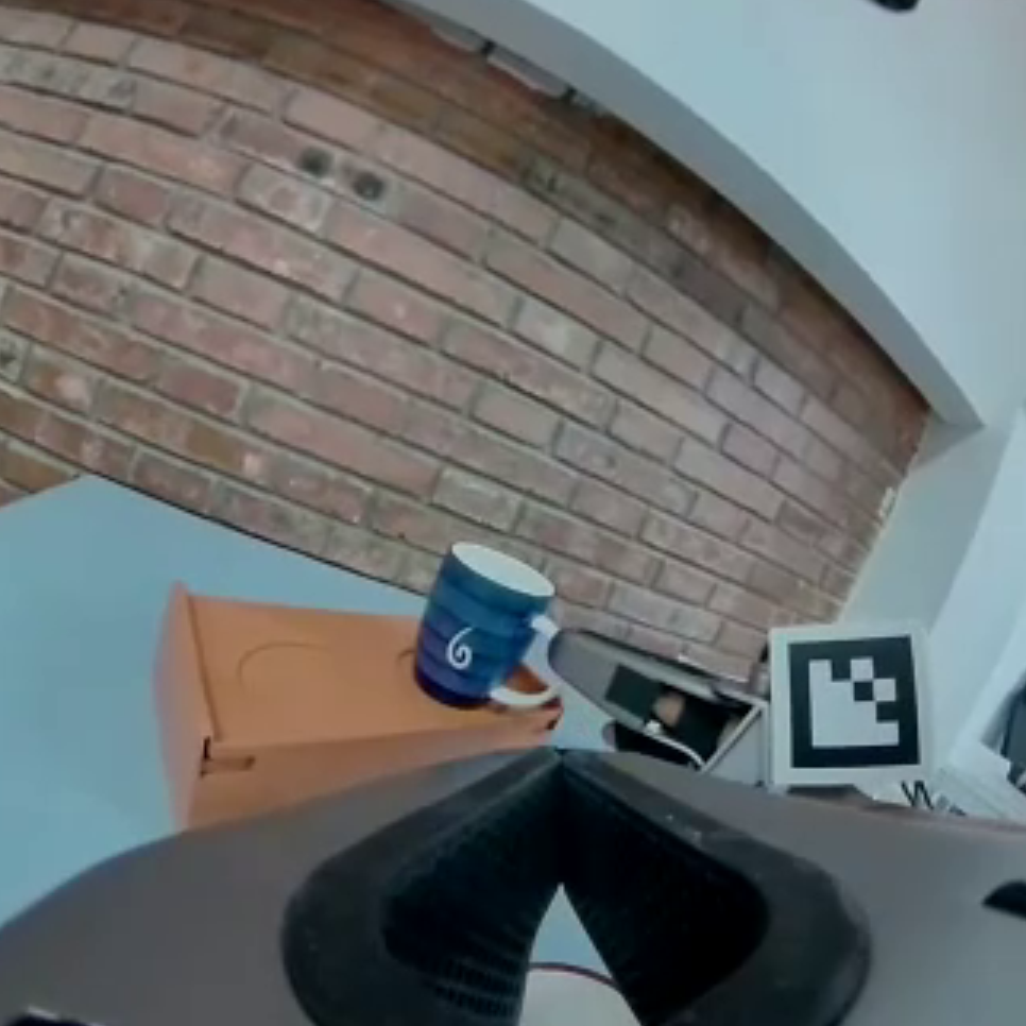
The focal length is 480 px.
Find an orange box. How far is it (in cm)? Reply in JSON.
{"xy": [278, 705], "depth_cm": 21.3}
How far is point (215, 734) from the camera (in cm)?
17.1
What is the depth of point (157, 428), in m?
0.47
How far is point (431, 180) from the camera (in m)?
0.49
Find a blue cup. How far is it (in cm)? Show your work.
Position in the image: (485, 606)
Edges: (422, 624), (552, 624)
Size in pixels = 552 − 422 = 130 px
Real size ≈ 7.9 cm
Distance = focal length × real size / size in pixels = 480 × 7.9 / 130 = 29.2 cm
